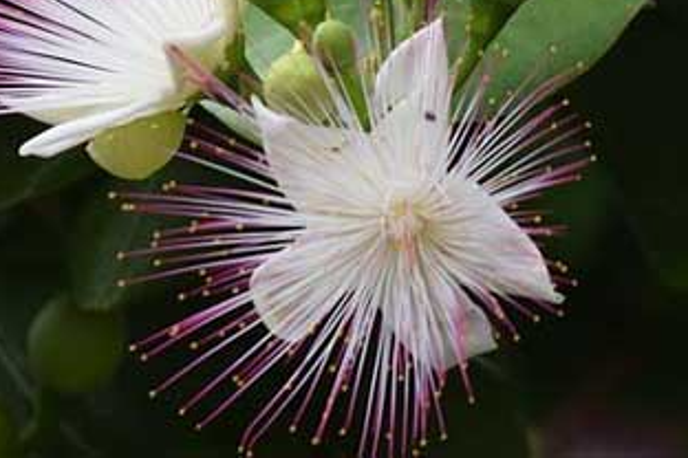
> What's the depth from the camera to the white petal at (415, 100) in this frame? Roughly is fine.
about 800 millimeters
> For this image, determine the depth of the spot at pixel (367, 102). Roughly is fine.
about 813 millimeters
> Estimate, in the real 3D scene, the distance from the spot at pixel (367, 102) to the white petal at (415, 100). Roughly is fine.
about 18 millimeters
